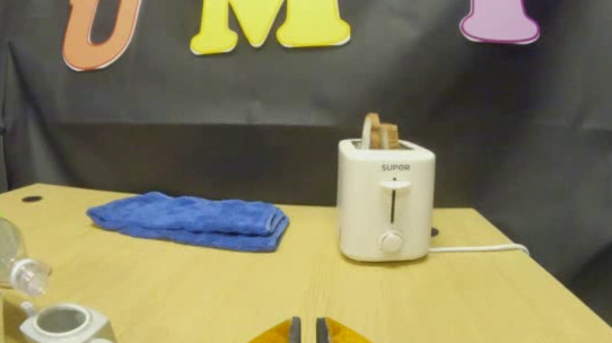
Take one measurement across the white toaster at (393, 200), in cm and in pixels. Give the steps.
Actual size ≈ 12.4 cm
Edges: (338, 199), (433, 202)
Apparent size = √((433 − 338)² + (202 − 199)²) = 95 px
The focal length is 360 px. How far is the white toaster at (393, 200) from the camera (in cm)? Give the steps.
Distance = focal length × actual size / apparent size = 360 × 12.4 / 95 = 47.0 cm
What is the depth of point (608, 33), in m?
0.480
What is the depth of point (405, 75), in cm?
61.7
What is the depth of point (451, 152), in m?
0.641
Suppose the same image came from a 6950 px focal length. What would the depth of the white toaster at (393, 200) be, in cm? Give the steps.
Distance = focal length × actual size / apparent size = 6950 × 12.4 / 95 = 907.2 cm
